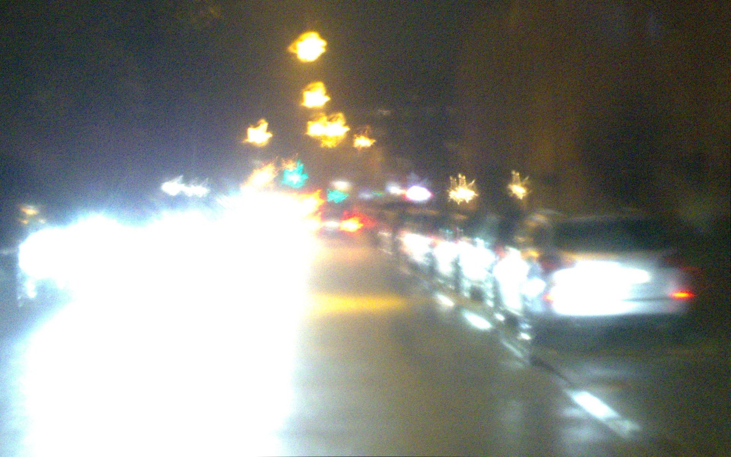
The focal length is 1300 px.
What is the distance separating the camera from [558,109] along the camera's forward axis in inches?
2638

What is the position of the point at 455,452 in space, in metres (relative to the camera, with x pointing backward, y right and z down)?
(-8.21, 0.58, 1.43)

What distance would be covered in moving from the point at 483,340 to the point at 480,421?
19.5 ft

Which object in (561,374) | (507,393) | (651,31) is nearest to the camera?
(507,393)

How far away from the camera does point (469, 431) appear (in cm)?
884

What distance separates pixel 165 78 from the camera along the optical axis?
5217 centimetres

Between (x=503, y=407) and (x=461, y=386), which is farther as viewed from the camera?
(x=461, y=386)

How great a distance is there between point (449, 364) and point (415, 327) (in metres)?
3.76

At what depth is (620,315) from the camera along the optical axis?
1343 centimetres

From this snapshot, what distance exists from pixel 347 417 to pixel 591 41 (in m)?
45.9

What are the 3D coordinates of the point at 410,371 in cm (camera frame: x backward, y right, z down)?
(-1227, 45, 138)

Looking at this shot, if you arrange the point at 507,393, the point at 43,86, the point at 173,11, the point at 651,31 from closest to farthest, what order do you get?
the point at 507,393
the point at 173,11
the point at 43,86
the point at 651,31

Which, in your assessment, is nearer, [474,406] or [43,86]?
[474,406]

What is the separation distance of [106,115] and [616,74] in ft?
67.6

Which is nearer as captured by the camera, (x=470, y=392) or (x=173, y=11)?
(x=470, y=392)

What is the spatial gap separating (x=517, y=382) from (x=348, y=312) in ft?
26.6

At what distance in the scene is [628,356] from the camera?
13394 millimetres

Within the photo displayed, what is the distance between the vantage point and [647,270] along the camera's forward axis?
13574 mm

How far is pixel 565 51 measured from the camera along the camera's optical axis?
63.7m

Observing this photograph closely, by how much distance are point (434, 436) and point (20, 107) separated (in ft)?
109

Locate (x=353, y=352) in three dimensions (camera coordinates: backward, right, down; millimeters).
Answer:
(-13833, -107, 1356)

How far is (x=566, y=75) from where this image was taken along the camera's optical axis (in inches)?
2505

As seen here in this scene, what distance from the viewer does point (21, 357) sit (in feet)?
42.9
